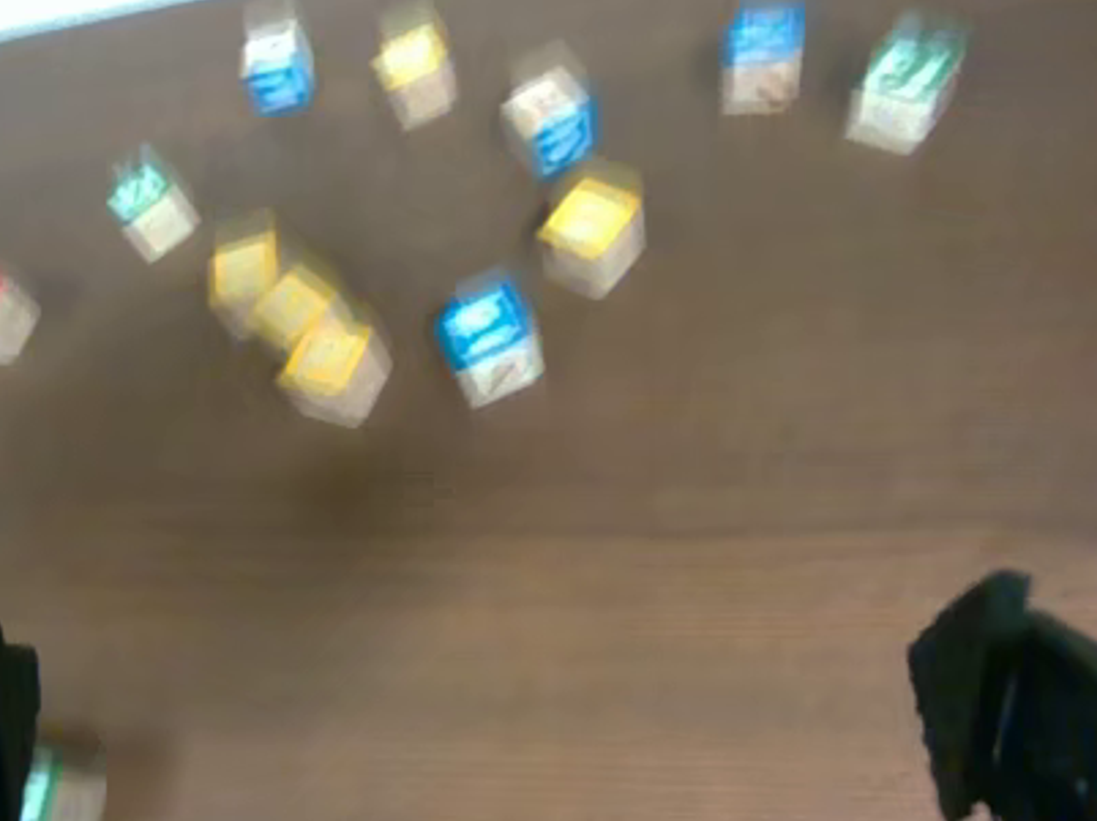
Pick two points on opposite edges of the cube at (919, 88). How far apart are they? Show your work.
Actual span ≈ 3.4 cm
Edge pixels: (872, 65), (945, 102)
Apparent span = √((945 - 872)² + (102 - 65)²) = 82 px
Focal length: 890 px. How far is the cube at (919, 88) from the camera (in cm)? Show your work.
Distance = focal length · actual span / apparent span = 890 · 3.4 / 82 = 36.9 cm
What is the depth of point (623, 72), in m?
0.46
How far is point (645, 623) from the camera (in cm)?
31.3
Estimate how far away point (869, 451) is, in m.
0.33
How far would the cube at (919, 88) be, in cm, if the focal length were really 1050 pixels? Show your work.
Distance = focal length · actual span / apparent span = 1050 · 3.4 / 82 = 43.5 cm
